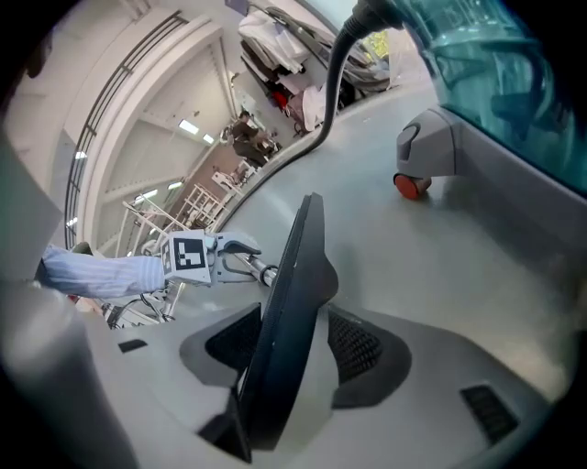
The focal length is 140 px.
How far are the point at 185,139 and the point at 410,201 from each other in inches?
230.59

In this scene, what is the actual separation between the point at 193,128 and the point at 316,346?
205.81 inches

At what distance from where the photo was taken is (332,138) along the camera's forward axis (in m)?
0.596

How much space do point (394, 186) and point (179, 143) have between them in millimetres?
5660

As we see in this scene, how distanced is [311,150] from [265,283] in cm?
71.8

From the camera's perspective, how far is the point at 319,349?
140 millimetres

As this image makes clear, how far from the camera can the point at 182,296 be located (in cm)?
93.4

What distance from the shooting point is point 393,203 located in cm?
18.6

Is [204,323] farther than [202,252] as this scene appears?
Yes

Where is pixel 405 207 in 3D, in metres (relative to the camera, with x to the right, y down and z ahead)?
(0.165, -0.043, 0.168)

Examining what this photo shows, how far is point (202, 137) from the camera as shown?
383.9cm

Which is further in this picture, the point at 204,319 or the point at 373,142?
the point at 204,319

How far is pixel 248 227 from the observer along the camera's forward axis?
2.030ft

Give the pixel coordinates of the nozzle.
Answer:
(285, 303)

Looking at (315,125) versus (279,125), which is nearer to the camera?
(315,125)

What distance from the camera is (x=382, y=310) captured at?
0.124 metres

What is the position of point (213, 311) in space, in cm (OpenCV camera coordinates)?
(-26.4, 25.1, 39.3)

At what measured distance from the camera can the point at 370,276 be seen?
0.515 ft
